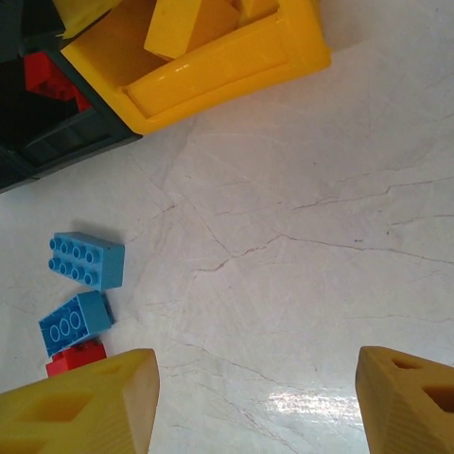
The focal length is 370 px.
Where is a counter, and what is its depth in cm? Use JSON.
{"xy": [349, 236], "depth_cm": 18.3}
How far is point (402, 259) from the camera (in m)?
0.170
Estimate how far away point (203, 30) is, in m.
0.194
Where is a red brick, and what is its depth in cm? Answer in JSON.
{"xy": [75, 357], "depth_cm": 27.4}
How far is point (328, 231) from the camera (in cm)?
18.9
